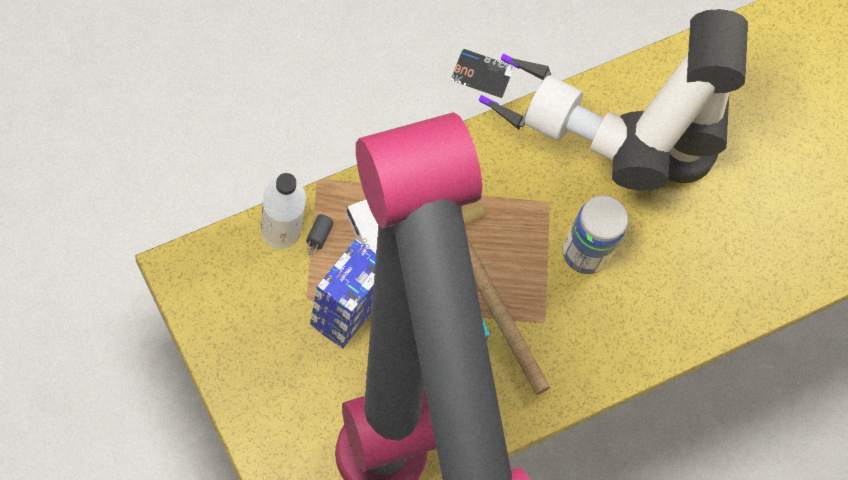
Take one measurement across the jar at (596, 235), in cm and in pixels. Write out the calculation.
Actual size ≈ 7.5 cm
Edge pixels: (573, 223), (617, 246)
Size in pixels = √((617 − 573)² + (246 − 223)²) = 50 px
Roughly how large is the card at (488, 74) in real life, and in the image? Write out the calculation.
Actual size ≈ 8.4 cm
Edge pixels: (456, 64), (507, 81)
Size in pixels = √((507 − 456)² + (81 − 64)²) = 54 px
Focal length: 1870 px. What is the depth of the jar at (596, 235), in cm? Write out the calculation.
Depth = focal length × actual size ÷ size in pixels = 1870 × 7.5 ÷ 50 = 280.5 cm
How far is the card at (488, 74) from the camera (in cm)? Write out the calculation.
Depth = focal length × actual size ÷ size in pixels = 1870 × 8.4 ÷ 54 = 290.9 cm
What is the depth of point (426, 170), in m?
2.021
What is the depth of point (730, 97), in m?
3.084
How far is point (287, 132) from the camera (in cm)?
366.9
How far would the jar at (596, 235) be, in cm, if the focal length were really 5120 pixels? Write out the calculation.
Depth = focal length × actual size ÷ size in pixels = 5120 × 7.5 ÷ 50 = 768.0 cm
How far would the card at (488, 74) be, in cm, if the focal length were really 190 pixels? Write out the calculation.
Depth = focal length × actual size ÷ size in pixels = 190 × 8.4 ÷ 54 = 29.6 cm
